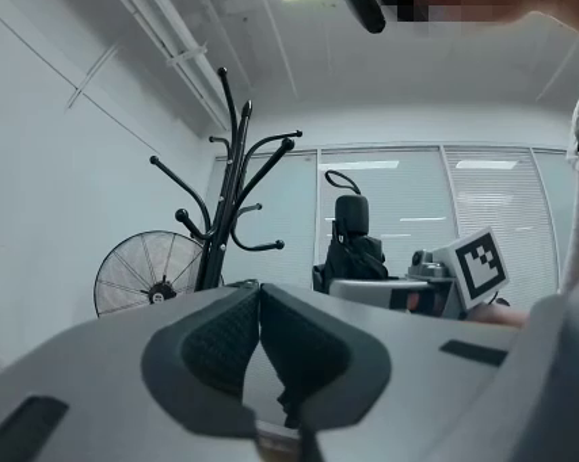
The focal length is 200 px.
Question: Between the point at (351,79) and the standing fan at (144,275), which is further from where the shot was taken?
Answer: The point at (351,79).

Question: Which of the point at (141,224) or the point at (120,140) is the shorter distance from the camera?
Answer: The point at (120,140).

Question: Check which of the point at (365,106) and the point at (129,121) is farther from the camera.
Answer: The point at (365,106).

